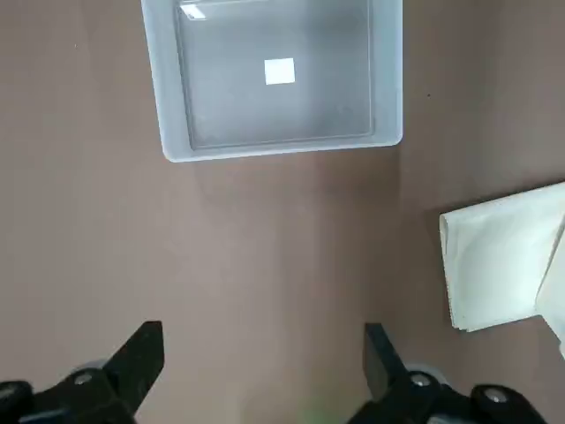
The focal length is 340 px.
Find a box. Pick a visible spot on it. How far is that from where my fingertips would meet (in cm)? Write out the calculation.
Where the fingertips would meet: pixel (265, 328), depth: about 15.6 cm
Box: pixel (169, 106), depth: about 48.5 cm
Forward = object depth - fingertip depth = 48.5 - 15.6 = 32.9 cm
Right of the fingertips: about -15.5 cm
Down from the fingertips: about -20.8 cm
Total distance = sqrt(forward^2 + right^2 + down^2) = sqrt(32.9^2 + (-15.5)^2 + (-20.8)^2) = 41.9 cm
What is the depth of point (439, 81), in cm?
53.8
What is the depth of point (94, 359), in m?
0.636
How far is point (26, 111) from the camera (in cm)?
54.0
